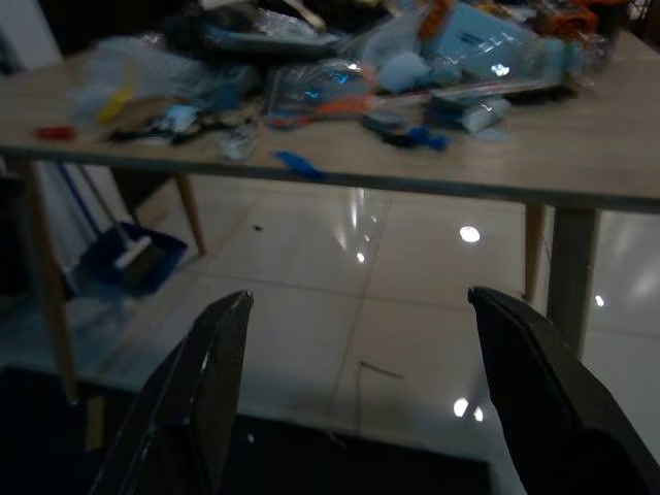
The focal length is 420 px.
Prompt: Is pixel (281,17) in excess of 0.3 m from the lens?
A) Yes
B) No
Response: A

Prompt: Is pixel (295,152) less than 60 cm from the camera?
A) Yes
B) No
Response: A

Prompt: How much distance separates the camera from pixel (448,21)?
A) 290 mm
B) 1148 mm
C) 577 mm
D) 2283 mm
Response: C

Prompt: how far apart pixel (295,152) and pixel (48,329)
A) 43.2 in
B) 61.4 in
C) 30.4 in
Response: C

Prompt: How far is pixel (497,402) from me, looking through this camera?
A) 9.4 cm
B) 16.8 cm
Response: A

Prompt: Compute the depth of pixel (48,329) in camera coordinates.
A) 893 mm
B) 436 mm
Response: A

